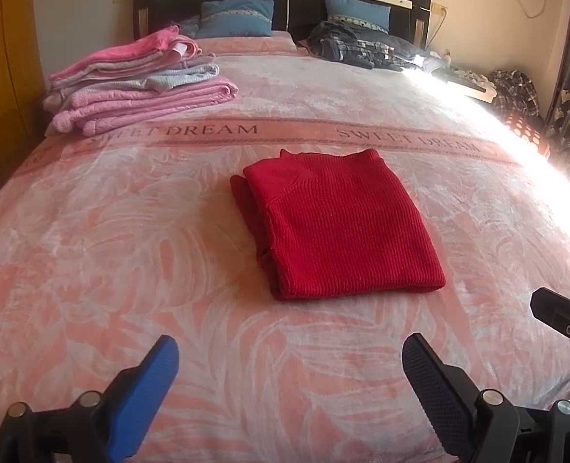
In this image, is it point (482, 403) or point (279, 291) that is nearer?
point (482, 403)

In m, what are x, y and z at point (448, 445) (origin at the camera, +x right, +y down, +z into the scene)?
(0.051, 0.066, 0.064)

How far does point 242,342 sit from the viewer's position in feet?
0.836

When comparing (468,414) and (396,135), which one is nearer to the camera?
(468,414)

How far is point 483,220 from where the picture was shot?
0.420 meters

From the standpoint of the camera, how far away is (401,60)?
1.264 meters

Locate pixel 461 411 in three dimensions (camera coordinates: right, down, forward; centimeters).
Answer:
(5.1, 5.1, 6.2)

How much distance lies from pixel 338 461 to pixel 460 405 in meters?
0.175

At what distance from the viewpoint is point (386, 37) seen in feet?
4.173

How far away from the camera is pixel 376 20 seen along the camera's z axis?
4.555 ft

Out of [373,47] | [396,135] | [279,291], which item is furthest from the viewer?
[373,47]

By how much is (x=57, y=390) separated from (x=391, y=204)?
17.07 inches

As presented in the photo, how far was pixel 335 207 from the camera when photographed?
35.8 cm

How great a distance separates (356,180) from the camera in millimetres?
405

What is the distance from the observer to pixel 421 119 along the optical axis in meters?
0.748

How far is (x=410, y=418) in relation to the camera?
20.1 cm

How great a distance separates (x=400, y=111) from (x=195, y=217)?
688 mm

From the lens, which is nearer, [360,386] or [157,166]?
[360,386]

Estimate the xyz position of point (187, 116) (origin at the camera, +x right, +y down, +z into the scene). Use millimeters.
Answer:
(-229, -276, 641)

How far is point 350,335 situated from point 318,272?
7.1cm

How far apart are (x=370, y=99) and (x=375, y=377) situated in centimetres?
81.7

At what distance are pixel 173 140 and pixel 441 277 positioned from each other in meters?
0.523

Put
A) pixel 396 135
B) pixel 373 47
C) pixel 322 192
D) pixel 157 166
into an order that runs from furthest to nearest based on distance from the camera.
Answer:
pixel 373 47
pixel 396 135
pixel 157 166
pixel 322 192
